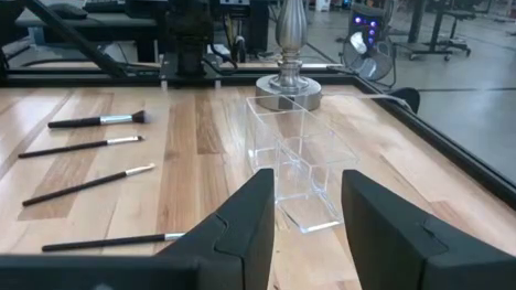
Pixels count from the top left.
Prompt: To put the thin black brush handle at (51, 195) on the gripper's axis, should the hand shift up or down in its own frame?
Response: Down.

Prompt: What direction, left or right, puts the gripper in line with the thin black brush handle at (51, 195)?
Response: Left.

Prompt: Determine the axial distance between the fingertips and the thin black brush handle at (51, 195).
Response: Around 23.0 centimeters.

